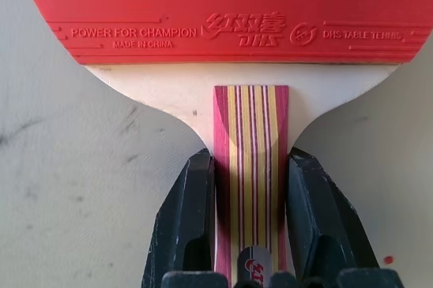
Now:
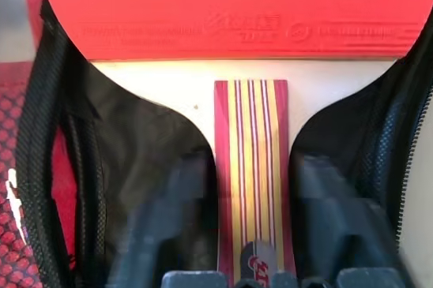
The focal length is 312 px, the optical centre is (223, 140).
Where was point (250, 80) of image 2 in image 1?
moved
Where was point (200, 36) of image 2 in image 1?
moved
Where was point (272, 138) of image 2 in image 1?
moved
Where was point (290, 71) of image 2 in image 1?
moved
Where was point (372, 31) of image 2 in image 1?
moved
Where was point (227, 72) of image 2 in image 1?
moved
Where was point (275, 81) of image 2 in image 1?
moved
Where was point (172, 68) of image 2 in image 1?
moved
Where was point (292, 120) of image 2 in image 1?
moved
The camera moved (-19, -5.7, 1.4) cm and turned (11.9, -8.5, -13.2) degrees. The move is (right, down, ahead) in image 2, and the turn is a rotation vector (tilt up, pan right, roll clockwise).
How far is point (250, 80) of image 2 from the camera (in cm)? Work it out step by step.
Match in image 1: it moved, so can't triangulate
Depth ≈ 10.7 cm
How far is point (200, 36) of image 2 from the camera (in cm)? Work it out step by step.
Match in image 1: it moved, so can't triangulate
Depth ≈ 10.0 cm
